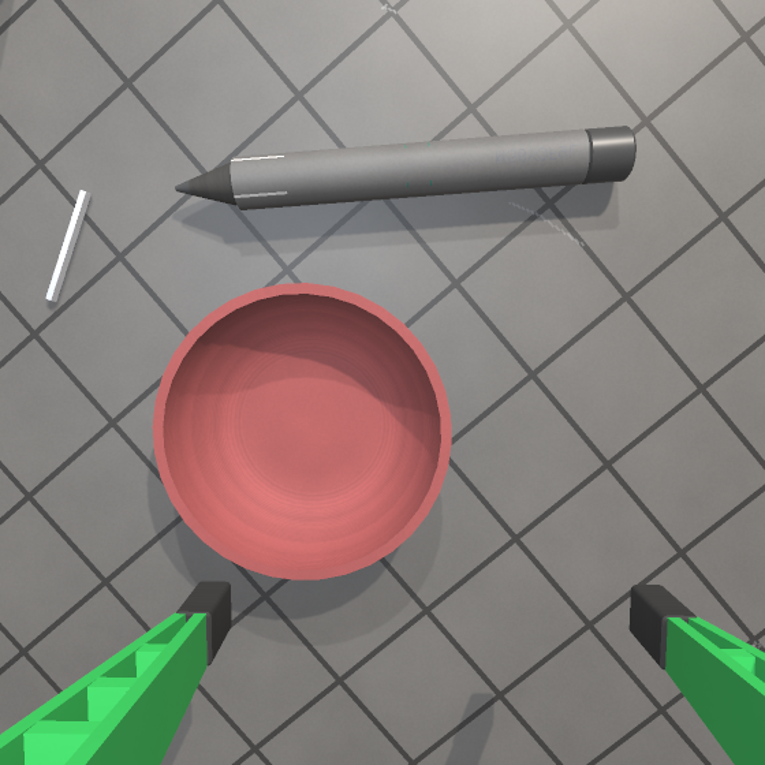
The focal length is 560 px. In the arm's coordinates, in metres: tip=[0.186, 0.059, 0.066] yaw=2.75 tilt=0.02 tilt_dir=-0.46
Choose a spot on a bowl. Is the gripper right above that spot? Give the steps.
Bowl: at (302, 430)
Going straight down, the gripper lands at: (418, 515)
Error right in the picture ≈ -0.038 m
Error up in the picture ≈ 0.029 m
Picture right, in the arm's axes = (cos(yaw), sin(yaw)) = (cos(2.75), sin(2.75)) = (-0.924, 0.382)
Picture up, in the arm's axes = (-sin(yaw), cos(yaw)) = (-0.382, -0.924)
Move = error right * picture right + error up * picture up = -0.038 * (-0.924, 0.382) + 0.029 * (-0.382, -0.924) = (0.024, -0.041) m
Target = tip + move = (0.186, 0.059) + (0.024, -0.041) = (0.210, 0.018) m
Length of the move = sqrt(0.024^2 + (-0.041)^2) = 0.048 m
Lined up (within 0.02 m)? 0.048 >= 0.02, so no
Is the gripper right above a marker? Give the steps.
Marker: at (420, 168)
Going straight down, the gripper lands at: (418, 515)
Error right in the picture ≈ -0.001 m
Error up in the picture ≈ 0.108 m
Picture right, in the arm's axes = (cos(yaw), sin(yaw)) = (cos(2.75), sin(2.75)) = (-0.924, 0.382)
Picture up, in the arm's axes = (-sin(yaw), cos(yaw)) = (-0.382, -0.924)
Move = error right * picture right + error up * picture up = -0.001 * (-0.924, 0.382) + 0.108 * (-0.382, -0.924) = (-0.040, -0.100) m
Target = tip + move = (0.186, 0.059) + (-0.040, -0.100) = (0.146, -0.041) m
Length of the move = sqrt((-0.040)^2 + (-0.100)^2) = 0.108 m
Lined up (within 0.02 m)? 0.108 >= 0.02, so no
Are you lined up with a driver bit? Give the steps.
Driver bit: at (68, 246)
Going straight down, the gripper lands at: (418, 515)
Error right in the picture ≈ -0.112 m
Error up in the picture ≈ 0.088 m
Picture right, in the arm's axes = (cos(yaw), sin(yaw)) = (cos(2.75), sin(2.75)) = (-0.924, 0.382)
Picture up, in the arm's axes = (-sin(yaw), cos(yaw)) = (-0.382, -0.924)
Move = error right * picture right + error up * picture up = -0.112 * (-0.924, 0.382) + 0.088 * (-0.382, -0.924) = (0.070, -0.124) m
Target = tip + move = (0.186, 0.059) + (0.070, -0.124) = (0.256, -0.065) m
Length of the move = sqrt(0.070^2 + (-0.124)^2) = 0.142 m
Lined up (within 0.02 m)? 0.142 >= 0.02, so no
